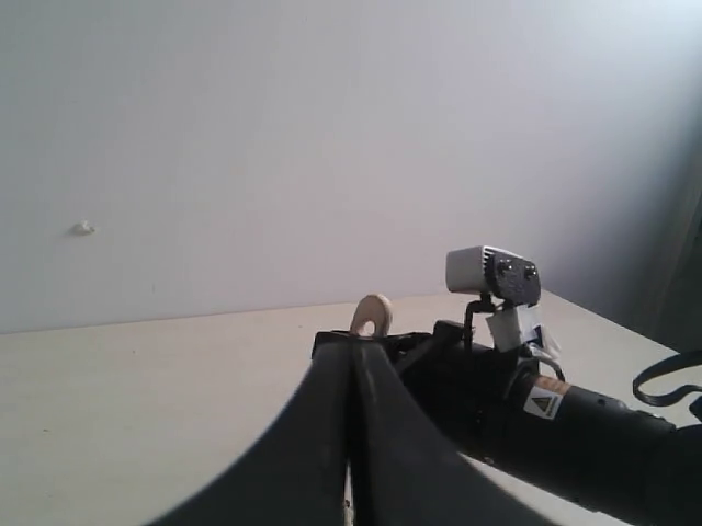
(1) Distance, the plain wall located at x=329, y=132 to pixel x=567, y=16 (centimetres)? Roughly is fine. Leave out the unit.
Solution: 43
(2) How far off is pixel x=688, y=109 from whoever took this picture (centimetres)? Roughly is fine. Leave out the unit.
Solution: 110
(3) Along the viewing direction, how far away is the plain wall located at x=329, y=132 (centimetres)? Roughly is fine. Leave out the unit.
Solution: 72
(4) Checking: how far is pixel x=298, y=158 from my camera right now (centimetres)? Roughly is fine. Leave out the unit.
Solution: 72
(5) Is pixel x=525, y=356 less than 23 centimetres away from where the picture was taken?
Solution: no
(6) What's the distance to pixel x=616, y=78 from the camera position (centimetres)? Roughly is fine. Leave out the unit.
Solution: 95
